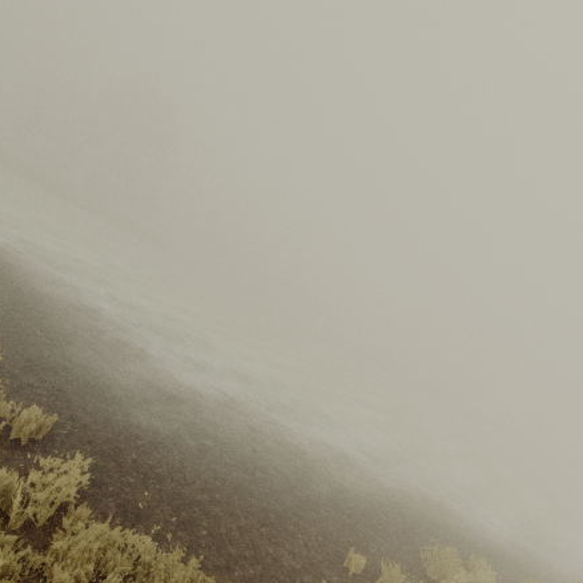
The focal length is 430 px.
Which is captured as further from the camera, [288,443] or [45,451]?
[288,443]

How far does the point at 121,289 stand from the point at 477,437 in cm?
3355

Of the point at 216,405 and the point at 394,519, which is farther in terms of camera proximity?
the point at 216,405

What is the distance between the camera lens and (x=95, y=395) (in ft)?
24.7

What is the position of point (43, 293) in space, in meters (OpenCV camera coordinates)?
(-6.76, 0.12, 11.64)

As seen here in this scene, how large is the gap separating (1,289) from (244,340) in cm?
1333

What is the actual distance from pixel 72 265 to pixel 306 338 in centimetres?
2591

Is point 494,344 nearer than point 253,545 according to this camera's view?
No

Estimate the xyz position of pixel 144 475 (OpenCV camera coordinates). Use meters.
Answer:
(-2.14, 2.70, 5.93)

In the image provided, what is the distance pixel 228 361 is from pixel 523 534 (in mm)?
11892

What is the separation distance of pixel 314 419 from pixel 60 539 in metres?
10.9

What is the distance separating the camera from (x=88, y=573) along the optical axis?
368cm

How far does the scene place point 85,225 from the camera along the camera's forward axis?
110ft

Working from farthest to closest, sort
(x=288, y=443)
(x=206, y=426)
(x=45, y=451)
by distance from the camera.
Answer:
(x=288, y=443) > (x=206, y=426) > (x=45, y=451)

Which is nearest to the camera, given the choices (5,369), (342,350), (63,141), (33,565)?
(33,565)

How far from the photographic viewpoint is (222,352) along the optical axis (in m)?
16.7

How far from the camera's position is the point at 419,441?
21.1 meters

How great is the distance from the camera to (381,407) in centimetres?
2504

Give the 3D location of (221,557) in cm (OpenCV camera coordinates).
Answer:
(-89, 340, 507)
